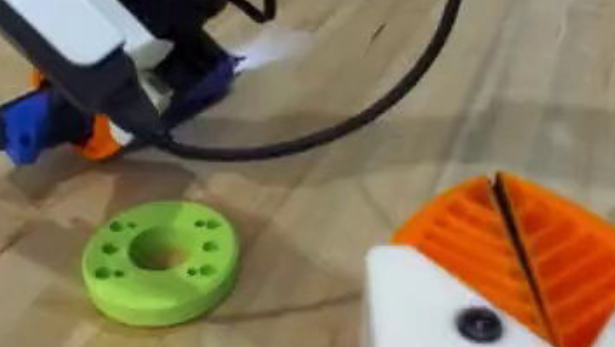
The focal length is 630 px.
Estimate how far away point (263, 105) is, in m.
0.534
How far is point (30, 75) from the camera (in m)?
0.555
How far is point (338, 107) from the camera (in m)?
0.538
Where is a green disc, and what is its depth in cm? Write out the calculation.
Pixel: (162, 250)
Endpoints: (82, 265), (236, 265)
Apparent size = 236 - 82 = 154 px
Real size: about 8.6 cm
Distance from the camera = focal length * real size / apparent size = 630 * 8.6 / 154 = 35.2 cm
